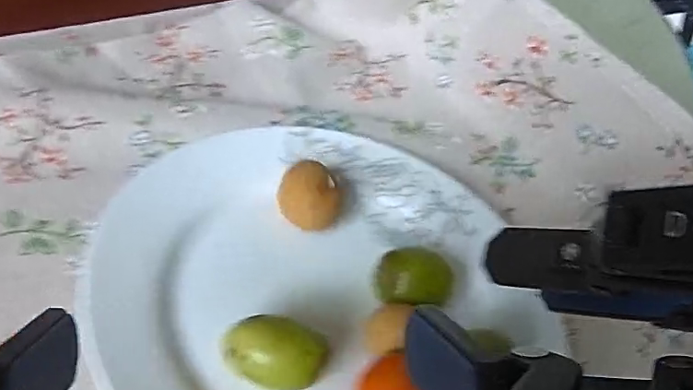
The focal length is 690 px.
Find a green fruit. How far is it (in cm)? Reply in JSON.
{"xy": [276, 352], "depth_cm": 22.9}
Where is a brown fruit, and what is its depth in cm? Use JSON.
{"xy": [310, 193], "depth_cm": 30.0}
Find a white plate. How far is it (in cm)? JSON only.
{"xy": [142, 255], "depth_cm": 27.0}
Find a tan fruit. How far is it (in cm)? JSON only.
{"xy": [388, 329], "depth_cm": 24.8}
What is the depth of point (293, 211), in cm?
30.2
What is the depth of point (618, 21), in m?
0.315
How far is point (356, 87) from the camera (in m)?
0.402
